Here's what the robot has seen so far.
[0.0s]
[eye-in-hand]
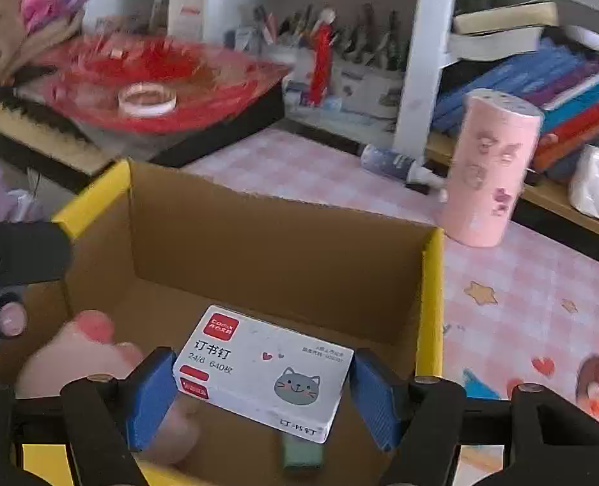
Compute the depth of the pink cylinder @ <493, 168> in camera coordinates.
Approximately 46.3cm.
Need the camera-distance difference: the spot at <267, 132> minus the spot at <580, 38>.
About 23.1cm further away.
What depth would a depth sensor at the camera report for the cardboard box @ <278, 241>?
That's 34.4cm.
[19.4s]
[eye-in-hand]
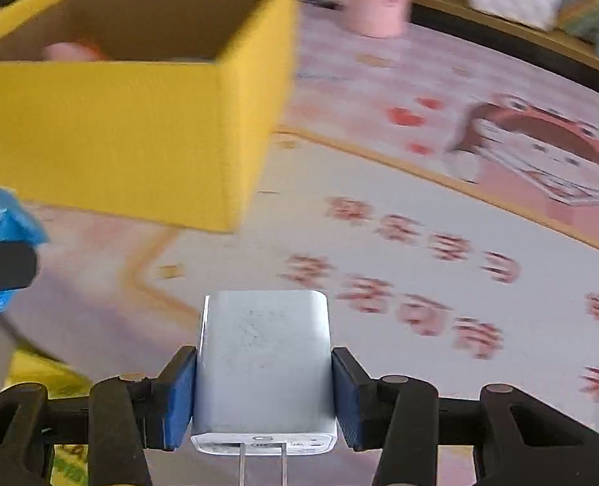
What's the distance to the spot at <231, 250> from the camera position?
It's about 29.6cm away.
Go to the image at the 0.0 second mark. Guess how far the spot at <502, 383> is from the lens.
Approximately 35.8cm.
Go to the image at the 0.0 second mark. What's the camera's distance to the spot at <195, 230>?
Somewhere near 35.8cm.
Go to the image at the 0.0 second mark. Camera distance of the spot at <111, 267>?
Looks like 35.2cm.
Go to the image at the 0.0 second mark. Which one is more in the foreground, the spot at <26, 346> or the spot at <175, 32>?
That's the spot at <26, 346>.
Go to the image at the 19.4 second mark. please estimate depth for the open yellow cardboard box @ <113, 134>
The camera is 25.8cm from the open yellow cardboard box @ <113, 134>.
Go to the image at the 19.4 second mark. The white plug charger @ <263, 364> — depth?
12.3cm.
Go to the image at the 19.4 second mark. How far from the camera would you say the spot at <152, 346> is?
Somewhere near 24.6cm.
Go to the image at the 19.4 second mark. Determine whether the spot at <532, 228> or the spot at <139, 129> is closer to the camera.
The spot at <139, 129> is in front.
